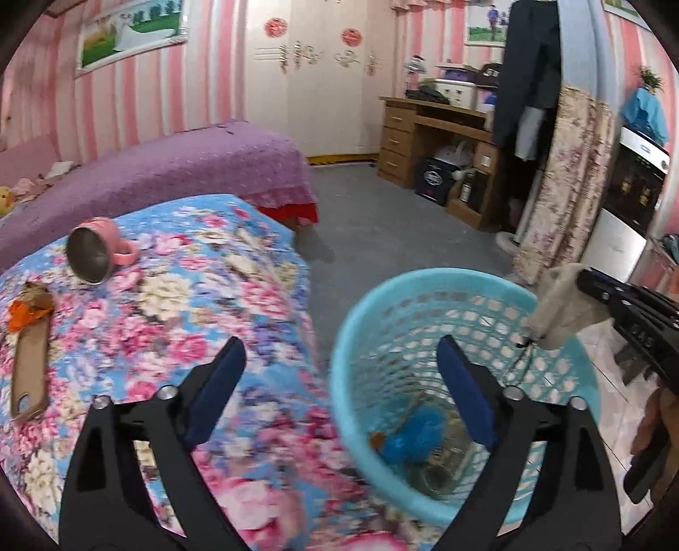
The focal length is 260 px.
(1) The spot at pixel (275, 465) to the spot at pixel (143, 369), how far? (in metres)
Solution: About 0.126 metres apart.
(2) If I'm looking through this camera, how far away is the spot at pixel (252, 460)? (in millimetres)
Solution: That's 114 millimetres.
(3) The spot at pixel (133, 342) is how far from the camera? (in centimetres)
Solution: Looks like 16.9 centimetres.
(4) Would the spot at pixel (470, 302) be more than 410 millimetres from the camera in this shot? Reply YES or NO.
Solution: NO
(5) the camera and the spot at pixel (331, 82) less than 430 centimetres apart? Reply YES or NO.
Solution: YES
